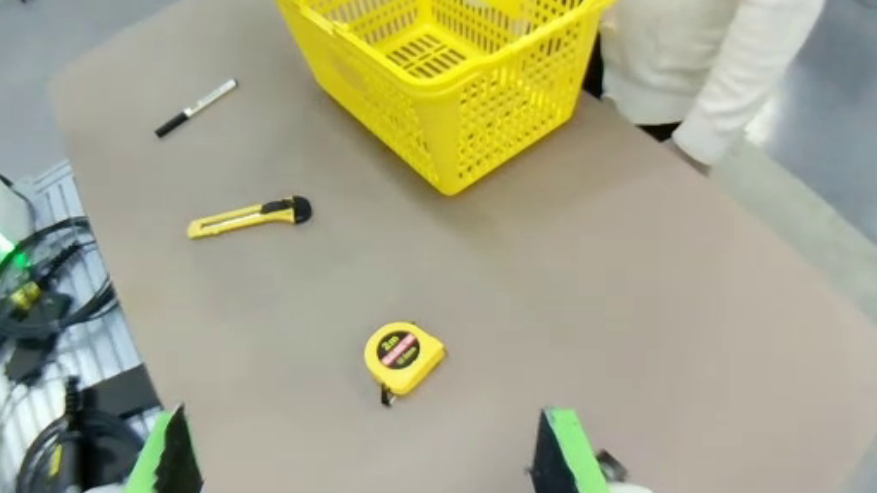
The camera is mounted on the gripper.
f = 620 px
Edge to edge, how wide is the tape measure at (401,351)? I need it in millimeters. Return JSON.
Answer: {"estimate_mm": 59}
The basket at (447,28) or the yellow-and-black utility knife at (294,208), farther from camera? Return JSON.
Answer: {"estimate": "basket"}
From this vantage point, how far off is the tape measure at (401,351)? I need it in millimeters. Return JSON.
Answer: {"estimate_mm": 534}
